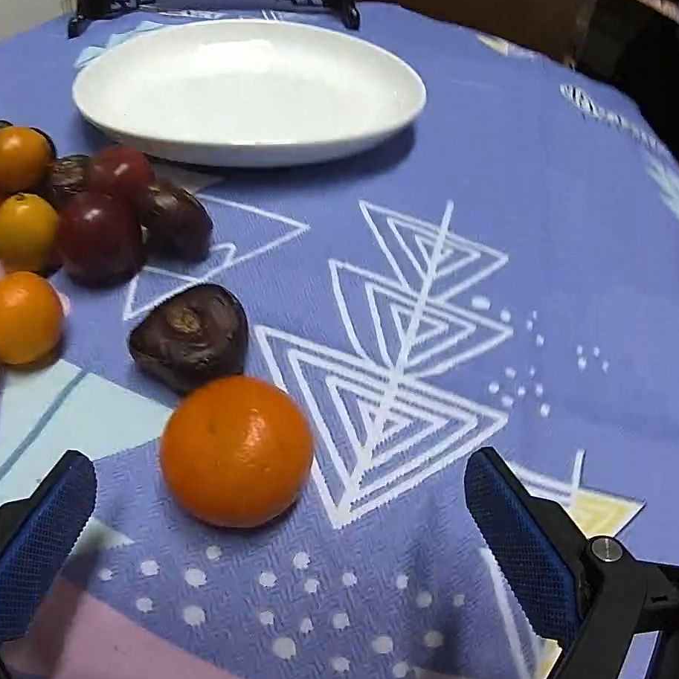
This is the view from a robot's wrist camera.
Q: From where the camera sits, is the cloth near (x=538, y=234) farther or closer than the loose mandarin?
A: farther
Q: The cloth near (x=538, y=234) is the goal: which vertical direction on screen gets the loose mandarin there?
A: up
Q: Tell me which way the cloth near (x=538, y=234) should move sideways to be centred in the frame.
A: left
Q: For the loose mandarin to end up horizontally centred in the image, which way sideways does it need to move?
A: right
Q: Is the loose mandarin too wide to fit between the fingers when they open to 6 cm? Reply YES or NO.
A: NO
